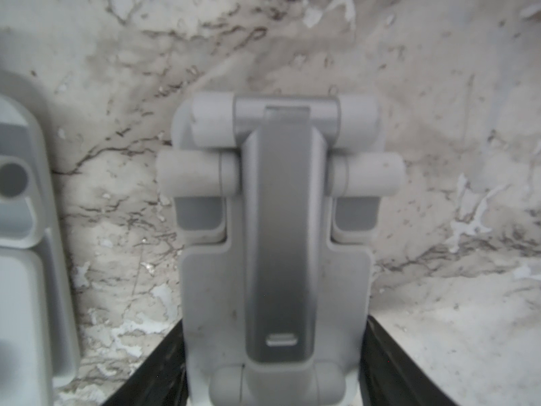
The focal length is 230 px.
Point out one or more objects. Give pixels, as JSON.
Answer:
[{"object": "phone stand", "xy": [278, 246]}]

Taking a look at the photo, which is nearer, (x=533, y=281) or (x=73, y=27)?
(x=73, y=27)

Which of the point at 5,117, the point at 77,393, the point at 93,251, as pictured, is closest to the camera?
the point at 5,117

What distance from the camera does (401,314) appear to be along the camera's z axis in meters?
0.10

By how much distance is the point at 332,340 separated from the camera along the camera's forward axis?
81mm

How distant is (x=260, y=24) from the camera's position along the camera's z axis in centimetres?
6.8

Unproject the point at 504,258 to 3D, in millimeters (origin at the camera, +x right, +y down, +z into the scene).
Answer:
(102, 23, 98)

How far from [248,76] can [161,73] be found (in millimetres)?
27

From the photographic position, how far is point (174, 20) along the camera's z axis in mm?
66

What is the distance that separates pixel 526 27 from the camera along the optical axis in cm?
7.1

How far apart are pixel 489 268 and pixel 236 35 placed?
13.3 centimetres

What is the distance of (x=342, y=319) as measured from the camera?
0.261ft

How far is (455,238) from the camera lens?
0.09m

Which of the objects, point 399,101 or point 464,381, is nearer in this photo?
point 399,101

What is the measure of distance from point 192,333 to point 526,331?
6.24 inches

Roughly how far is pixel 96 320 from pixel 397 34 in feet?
0.50

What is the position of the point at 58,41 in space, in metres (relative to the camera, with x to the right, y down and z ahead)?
(-0.062, -0.044, 0.067)

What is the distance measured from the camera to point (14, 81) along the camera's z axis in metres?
0.07
